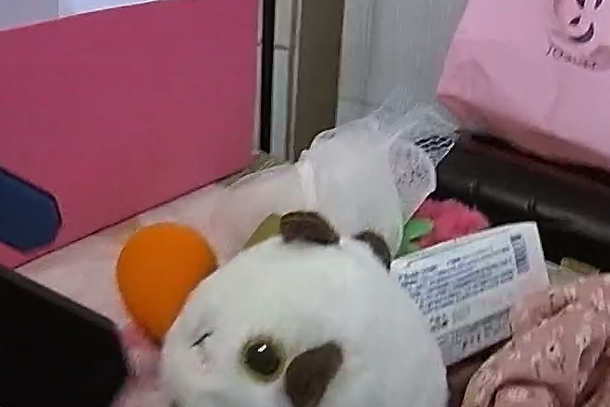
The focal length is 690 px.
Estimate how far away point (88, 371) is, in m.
0.10
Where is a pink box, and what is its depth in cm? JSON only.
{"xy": [111, 87], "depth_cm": 30.7}
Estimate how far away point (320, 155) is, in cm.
28.0
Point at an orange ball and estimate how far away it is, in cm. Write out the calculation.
Location: (157, 267)
Edges: (128, 312), (191, 228)
Apparent size = sqrt((191 - 128)**2 + (312 - 228)**2) = 105 px
Actual size ~ 4.0 cm
Depth = focal length * actual size / apparent size = 690 * 4.0 / 105 = 26.3 cm
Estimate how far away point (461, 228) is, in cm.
28.0
